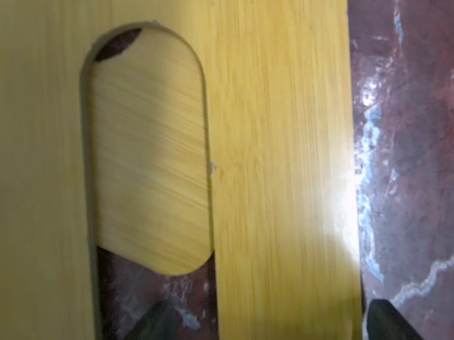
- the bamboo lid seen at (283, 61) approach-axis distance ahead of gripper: 34 mm
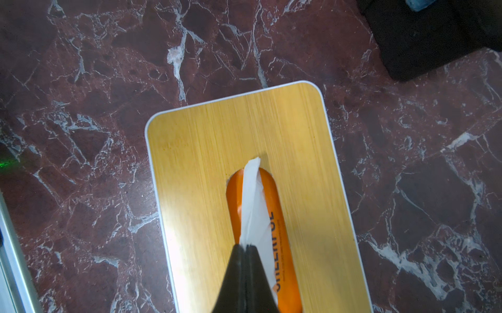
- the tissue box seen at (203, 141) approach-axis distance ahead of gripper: 52 mm
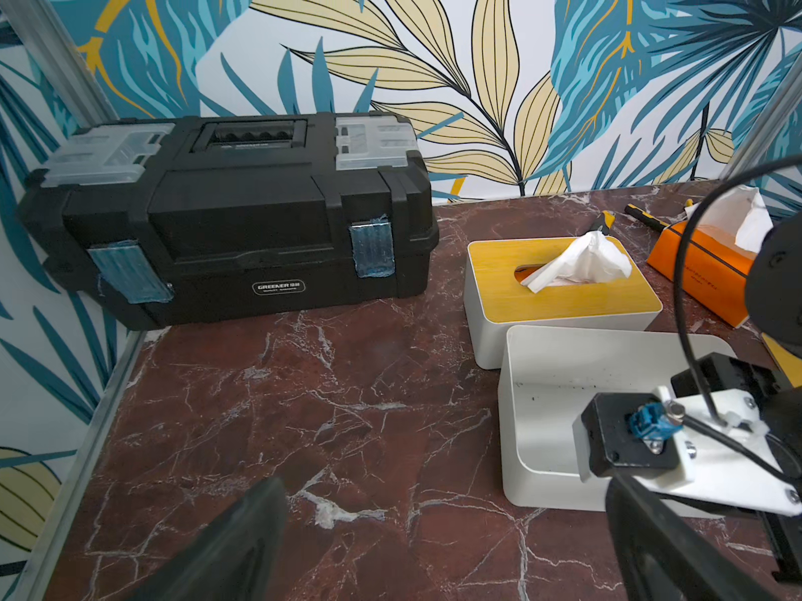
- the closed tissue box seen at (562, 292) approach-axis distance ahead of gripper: 288 mm
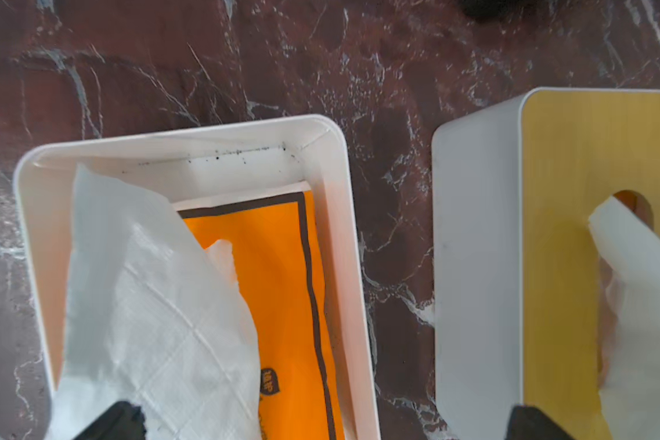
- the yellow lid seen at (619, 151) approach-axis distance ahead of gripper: 131 mm
